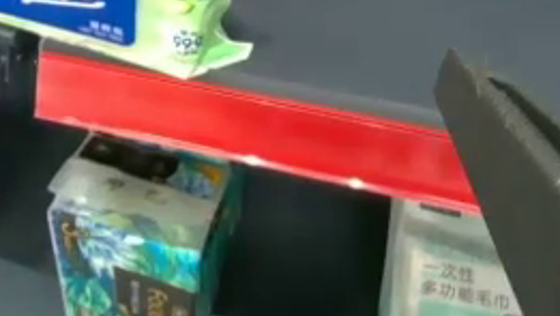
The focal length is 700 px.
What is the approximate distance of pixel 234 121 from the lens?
15.86 inches

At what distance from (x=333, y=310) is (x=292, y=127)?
426 millimetres

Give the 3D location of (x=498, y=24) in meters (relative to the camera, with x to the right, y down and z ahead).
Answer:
(0.125, -0.080, 0.451)

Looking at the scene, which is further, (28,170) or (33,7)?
(28,170)

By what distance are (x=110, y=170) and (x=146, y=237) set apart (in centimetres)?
7.3

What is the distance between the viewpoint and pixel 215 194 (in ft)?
2.037

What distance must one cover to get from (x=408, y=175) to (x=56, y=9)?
0.212 m

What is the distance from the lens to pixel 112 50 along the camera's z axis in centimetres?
39.7

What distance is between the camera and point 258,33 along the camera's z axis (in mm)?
425

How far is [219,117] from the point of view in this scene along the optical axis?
403 mm

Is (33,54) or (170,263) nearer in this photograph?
(33,54)

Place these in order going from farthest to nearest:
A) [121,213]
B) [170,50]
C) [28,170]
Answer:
[28,170], [121,213], [170,50]

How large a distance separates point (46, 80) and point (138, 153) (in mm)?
227

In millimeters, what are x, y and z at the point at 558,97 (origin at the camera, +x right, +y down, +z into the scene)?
(142, -33, 413)

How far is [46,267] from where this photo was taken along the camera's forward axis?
792mm

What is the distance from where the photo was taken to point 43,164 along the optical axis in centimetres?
87.0

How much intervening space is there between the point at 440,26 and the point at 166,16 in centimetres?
16.9

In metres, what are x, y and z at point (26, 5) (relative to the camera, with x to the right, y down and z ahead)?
(-0.146, -0.088, 0.387)

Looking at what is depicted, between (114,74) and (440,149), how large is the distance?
7.10 inches

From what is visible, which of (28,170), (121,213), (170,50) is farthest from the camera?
(28,170)

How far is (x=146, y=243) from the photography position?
59.9cm

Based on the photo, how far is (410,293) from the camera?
2.276ft

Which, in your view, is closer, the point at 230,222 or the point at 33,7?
the point at 33,7
